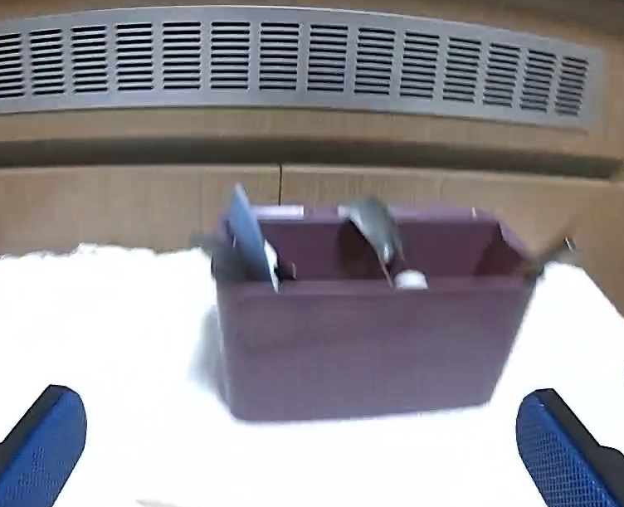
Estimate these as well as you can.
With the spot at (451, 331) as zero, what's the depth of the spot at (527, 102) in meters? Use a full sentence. The additional distance from the camera to the spot at (527, 102), beyond the spot at (451, 331), is 0.129 m.
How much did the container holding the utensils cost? The photo can't tell us that.
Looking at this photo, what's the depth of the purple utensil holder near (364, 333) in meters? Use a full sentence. Relative to the camera, the purple utensil holder near (364, 333) sits at a depth of 0.271 m.
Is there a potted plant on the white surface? No, there isn't.
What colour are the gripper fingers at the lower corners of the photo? Blue and black.
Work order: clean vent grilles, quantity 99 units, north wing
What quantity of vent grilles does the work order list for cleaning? The work order lists 99 units.
